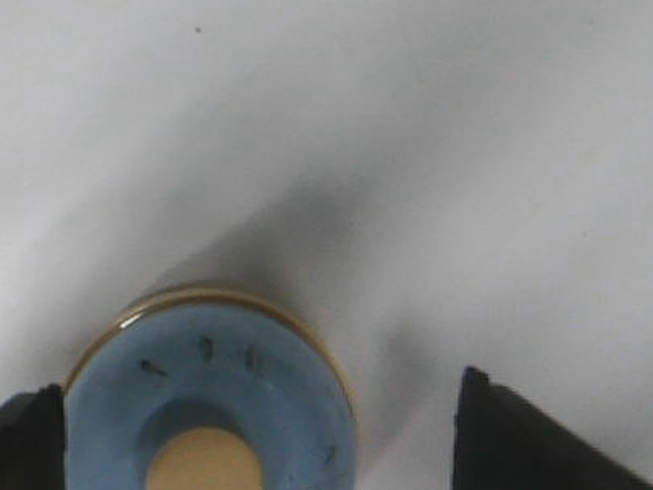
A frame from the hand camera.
Query: Please report the distance between the lens and the surface at (x=251, y=55). Give it in inches.
Result: 6.8
Query: Calculate the distance from the surface at (x=626, y=31) to the surface at (x=411, y=403). Give it in inches.
Result: 3.8
Query: Give the depth of the surface at (x=589, y=400) relative to the camera. Give it in inches.
Result: 7.1
Query: So is the surface at (x=372, y=418) further from the camera than 3 inches, would you say? Answer yes or no.
Result: Yes.
Query: Give me the direct distance from the surface at (x=372, y=418) to the surface at (x=387, y=185). Give it in inches.
Result: 2.0
Query: Please tell me the depth of the surface at (x=387, y=185) as seen from the camera. Give it in inches.
Result: 6.9
